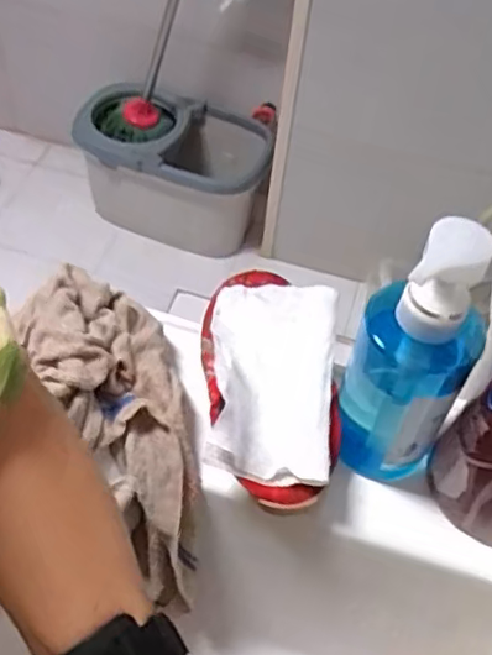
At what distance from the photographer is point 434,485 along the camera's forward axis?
18.43 inches

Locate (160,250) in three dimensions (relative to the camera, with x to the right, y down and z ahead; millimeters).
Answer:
(-209, -187, 1757)

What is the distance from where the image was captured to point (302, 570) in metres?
0.493

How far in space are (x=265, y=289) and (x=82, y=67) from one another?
1386 millimetres

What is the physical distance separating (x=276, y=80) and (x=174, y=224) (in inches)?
15.01

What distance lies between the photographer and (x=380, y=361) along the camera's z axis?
16.57 inches

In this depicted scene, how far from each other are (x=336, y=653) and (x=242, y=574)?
0.303ft

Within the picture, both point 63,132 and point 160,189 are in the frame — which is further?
point 63,132

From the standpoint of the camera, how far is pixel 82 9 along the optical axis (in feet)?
5.337

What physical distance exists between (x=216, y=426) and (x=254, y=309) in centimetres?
11.2

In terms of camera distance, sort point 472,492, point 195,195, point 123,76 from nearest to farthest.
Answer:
point 472,492, point 195,195, point 123,76

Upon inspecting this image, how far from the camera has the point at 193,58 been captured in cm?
171.8

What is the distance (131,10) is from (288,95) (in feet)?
1.307

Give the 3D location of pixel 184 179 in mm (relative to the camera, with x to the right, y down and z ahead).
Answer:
(-129, -309, 1527)

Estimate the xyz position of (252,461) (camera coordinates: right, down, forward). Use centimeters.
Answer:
(0.4, 8.5, 45.5)

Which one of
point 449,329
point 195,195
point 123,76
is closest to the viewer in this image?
point 449,329

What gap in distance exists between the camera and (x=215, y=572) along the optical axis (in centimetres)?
51.3

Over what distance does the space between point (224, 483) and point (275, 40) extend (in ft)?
4.239

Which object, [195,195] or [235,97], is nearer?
[195,195]

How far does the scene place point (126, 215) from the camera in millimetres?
1720

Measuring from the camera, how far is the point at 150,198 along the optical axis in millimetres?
1594

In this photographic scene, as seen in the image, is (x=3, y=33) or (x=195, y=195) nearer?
(x=195, y=195)

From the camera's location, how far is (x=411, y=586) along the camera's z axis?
1.530 ft
